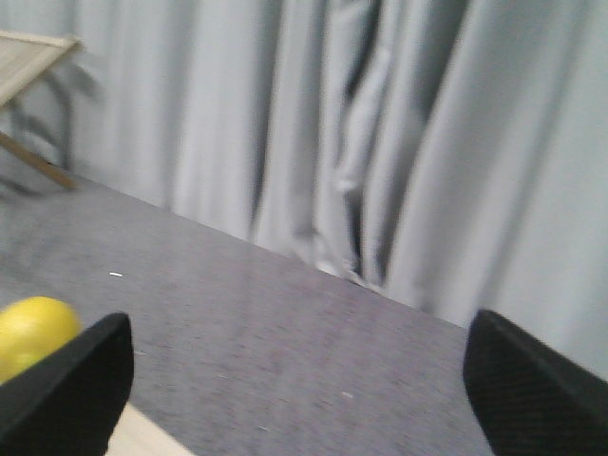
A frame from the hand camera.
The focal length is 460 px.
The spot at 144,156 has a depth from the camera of 809 millimetres.
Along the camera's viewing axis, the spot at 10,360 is 332 millimetres out.
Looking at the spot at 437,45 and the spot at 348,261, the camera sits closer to the spot at 437,45.
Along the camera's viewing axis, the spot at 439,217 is 538 millimetres out.
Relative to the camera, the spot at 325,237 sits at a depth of 627 millimetres.
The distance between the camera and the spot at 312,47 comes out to 572 millimetres.
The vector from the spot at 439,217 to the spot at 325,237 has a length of 159 millimetres.
